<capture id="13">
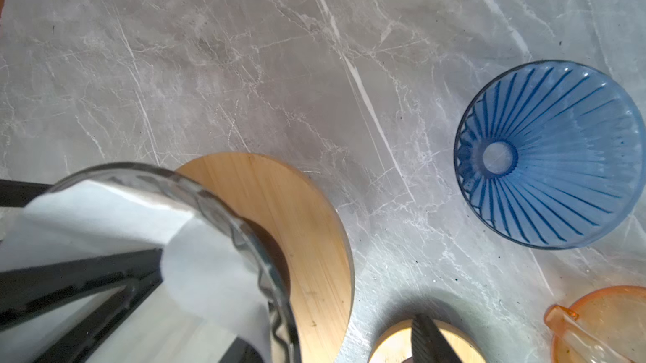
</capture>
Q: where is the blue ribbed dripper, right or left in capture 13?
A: Right
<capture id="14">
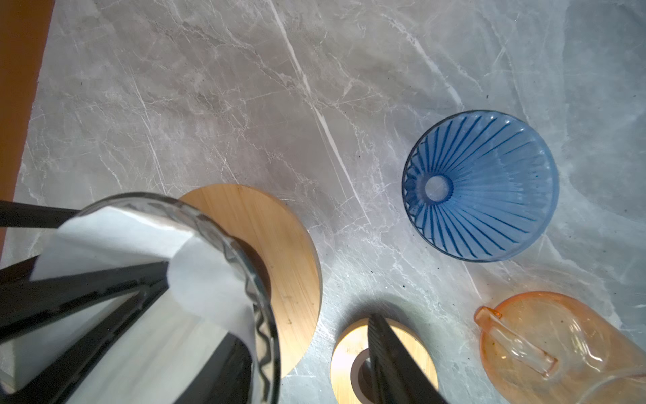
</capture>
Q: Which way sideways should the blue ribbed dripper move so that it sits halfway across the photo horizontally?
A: Left
